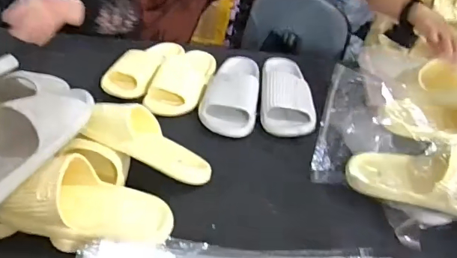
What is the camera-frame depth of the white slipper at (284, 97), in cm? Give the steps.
Edge pixels: (287, 58), (287, 137)
Physical span across the line of sight ≈ 16.6 cm
Span in pixels = 137 - 58 = 79 px
Focal length ≈ 430 px
Depth = focal length · physical span / span in pixels = 430 · 16.6 / 79 = 90.4 cm
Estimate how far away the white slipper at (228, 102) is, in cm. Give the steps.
Edge pixels: (234, 56), (234, 138)
Physical span across the line of sight ≈ 17.6 cm
Span in pixels = 138 - 56 = 82 px
Depth = focal length · physical span / span in pixels = 430 · 17.6 / 82 = 92.3 cm
